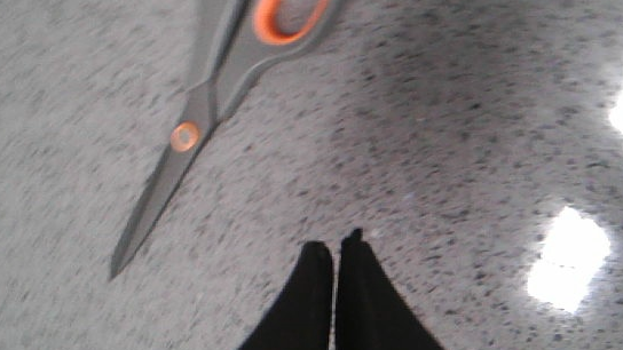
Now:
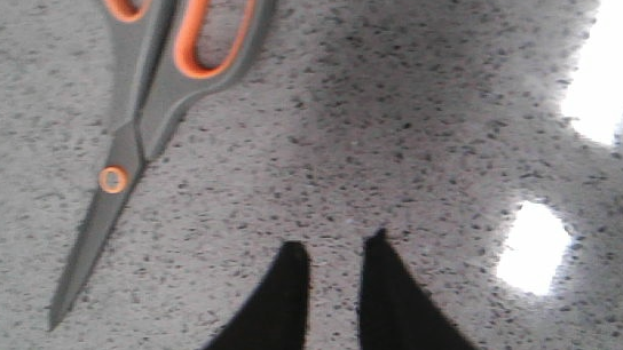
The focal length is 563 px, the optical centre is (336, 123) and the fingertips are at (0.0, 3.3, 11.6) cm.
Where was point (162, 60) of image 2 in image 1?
[243, 22]
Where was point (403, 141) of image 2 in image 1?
[471, 121]
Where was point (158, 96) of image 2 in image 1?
[236, 58]
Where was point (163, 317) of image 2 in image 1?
[218, 276]
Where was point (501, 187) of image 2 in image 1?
[565, 174]
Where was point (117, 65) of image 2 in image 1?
[199, 26]
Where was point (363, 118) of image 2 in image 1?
[432, 95]
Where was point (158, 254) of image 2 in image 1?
[219, 214]
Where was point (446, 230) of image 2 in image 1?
[505, 213]
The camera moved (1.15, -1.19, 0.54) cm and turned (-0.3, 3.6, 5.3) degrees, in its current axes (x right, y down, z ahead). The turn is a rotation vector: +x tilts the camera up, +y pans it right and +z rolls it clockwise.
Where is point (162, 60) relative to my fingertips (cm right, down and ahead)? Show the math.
Match in image 1: (243, 22)
Lens distortion: small
Without the rotation = (243, 22) rotated by (0.3, -3.6, -5.3) degrees = (197, 28)
Parallax in x = 197 − 162 = 35 px
Pixels from centre = 197 − 336 = -139 px
Depth = (focal length × move right − pixels from centre × move ahead) ÷ parallax = (563 × 1.15 − (-139) × 0.54) ÷ 35 = (647.45 − (-75.06)) ÷ 35 = 722.51 ÷ 35 = 20.6 cm
Right of the camera = (x − centre x) × depth ÷ focal length = (162 − 336) × 20.6 ÷ 563 = -6.4 cm
Down from the camera = (y − centre y) × depth ÷ focal length = (60 − 123) × 20.6 ÷ 563 = -2.3 cm
Offset = (right, down, depth) − fingertips = (-6.4, -2.3, 20.6) − (0.0, 3.3, 11.6) = (-6.4, -5.6, 9.0) cm
If I closed now, would that point be between the fingertips? no
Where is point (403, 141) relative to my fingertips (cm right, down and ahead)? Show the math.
Match in image 1: (471, 121)
Lens distortion: small
Without the rotation = (471, 121) rotated by (0.3, -3.6, -5.3) degrees = (433, 107)
Parallax in y = 107 − 141 = -34 px
Pixels from centre = 107 − 123 = -16 px
Depth = (focal length × move down − pixels from centre × move ahead) ÷ parallax = (563 × (-1.19) − (-16) × 0.54) ÷ (-34) = (-669.97 − (-8.64)) ÷ (-34) = -661.33 ÷ (-34) = 19.5 cm
Right of the camera = (x − centre x) × depth ÷ focal length = (403 − 336) × 19.5 ÷ 563 = 2.3 cm
Down from the camera = (y − centre y) × depth ÷ focal length = (141 − 123) × 19.5 ÷ 563 = 0.6 cm
Offset = (right, down, depth) − fingertips = (2.3, 0.6, 19.5) − (0.0, 3.3, 11.6) = (2.3, -2.7, 7.9) cm
If I closed now, would that point be between the fingertips? no
